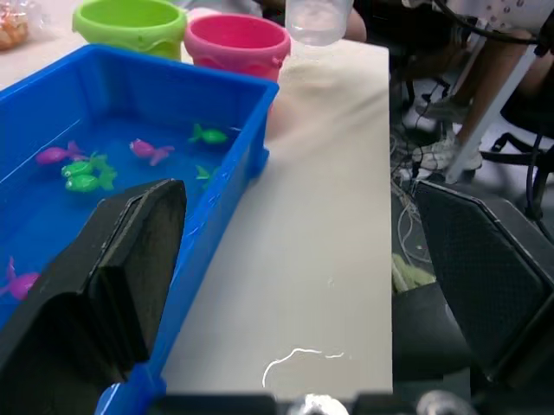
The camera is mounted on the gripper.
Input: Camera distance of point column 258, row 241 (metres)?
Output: 0.282 m
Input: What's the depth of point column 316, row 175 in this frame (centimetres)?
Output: 35.2 cm
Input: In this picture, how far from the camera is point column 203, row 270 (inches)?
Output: 9.6 in
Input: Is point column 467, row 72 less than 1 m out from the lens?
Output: no
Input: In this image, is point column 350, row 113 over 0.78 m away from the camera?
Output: no
